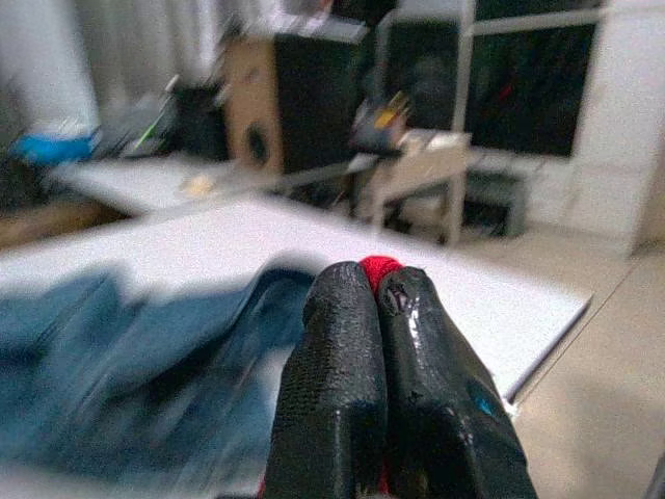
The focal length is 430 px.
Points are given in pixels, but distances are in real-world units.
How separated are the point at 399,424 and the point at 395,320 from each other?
0.018 meters

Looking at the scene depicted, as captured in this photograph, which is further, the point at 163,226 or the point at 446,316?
the point at 163,226

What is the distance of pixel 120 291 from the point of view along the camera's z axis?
485 mm

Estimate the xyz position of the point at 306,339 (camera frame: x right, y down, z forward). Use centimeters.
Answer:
(-0.5, 1.4, 6.8)

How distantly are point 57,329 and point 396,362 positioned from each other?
474 millimetres

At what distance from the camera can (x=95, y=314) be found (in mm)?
453

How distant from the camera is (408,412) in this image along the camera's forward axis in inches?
2.33

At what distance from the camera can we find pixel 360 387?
59 millimetres

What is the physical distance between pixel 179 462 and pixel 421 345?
12.07 inches

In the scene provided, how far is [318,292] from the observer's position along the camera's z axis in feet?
0.255

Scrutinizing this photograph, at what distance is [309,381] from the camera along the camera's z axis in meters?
0.061

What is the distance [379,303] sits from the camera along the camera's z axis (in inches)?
3.14

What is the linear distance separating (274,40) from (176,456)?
0.913m

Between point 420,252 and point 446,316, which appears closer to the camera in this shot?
point 446,316

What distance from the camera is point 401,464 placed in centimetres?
6.2

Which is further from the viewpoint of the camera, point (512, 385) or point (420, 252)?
point (420, 252)

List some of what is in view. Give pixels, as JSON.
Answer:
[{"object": "speaker", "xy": [271, 103]}]

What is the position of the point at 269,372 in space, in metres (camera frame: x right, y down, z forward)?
(-0.057, 0.106, 0.375)
